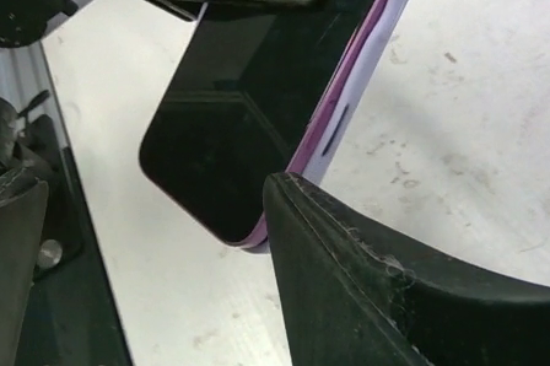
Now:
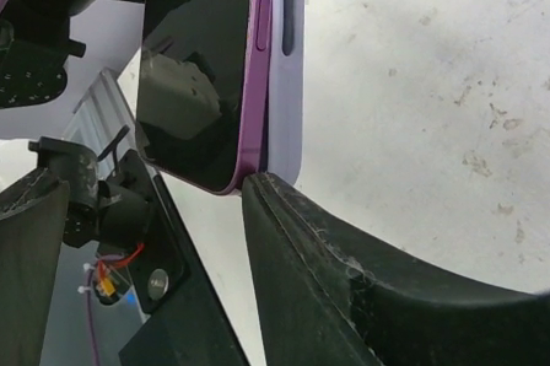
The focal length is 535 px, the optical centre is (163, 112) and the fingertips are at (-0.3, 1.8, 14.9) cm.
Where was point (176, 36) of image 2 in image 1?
[203, 73]
